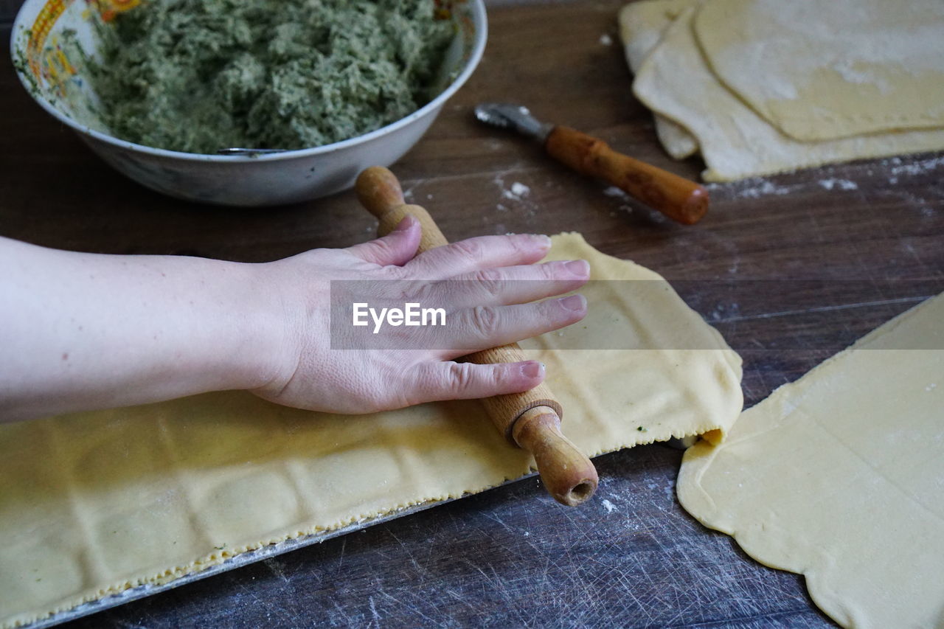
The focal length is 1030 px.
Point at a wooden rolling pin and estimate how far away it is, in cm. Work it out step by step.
Pixel: (502, 410)
Endpoints: (369, 169), (584, 498)
Apparent span = √((584 − 369)² + (498 − 169)²) = 393 px
Real span ≈ 19.1 cm
Depth = focal length × real span / apparent span = 1030 × 19.1 / 393 = 50.1 cm
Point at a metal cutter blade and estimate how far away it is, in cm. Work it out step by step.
Pixel: (512, 119)
Endpoints: (476, 107), (549, 131)
Apparent span = √((549 − 476)² + (131 − 107)²) = 77 px
Real span ≈ 5.5 cm
Depth = focal length × real span / apparent span = 1030 × 5.5 / 77 = 73.6 cm
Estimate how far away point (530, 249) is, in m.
0.566
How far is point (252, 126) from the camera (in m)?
0.627
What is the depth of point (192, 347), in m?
0.460
